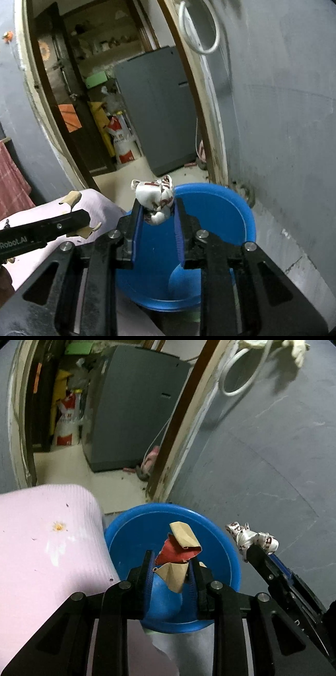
I'm trying to figure out if the spot at pixel (237, 108) or the balled white printed wrapper at (156, 201) is closer to the camera. Which?
A. the balled white printed wrapper at (156, 201) B. the spot at pixel (237, 108)
A.
what is distance of the spot at pixel (176, 100) to the camera
A. 173.7 cm B. 97.2 cm
B.
Camera-to-spot at pixel (178, 143) range?
A. 490.8 cm B. 182.3 cm C. 299.1 cm D. 111.1 cm
D.
is the spot at pixel (65, 131) more distant from the lens than the spot at pixel (210, 239)
A. No B. Yes
B.
Compare the depth of the spot at pixel (32, 114) and the spot at pixel (250, 195). Which is farther?
A. the spot at pixel (250, 195) B. the spot at pixel (32, 114)
A.
If you stretched a string from the spot at pixel (250, 195) straight to the balled white printed wrapper at (156, 201), how long would it be?
A. 51.2 cm B. 79.5 cm
B.
Determine the distance from the spot at pixel (210, 239) to the spot at pixel (237, 108).
A. 131.0 cm B. 71.7 cm C. 39.3 cm D. 21.5 cm
B.
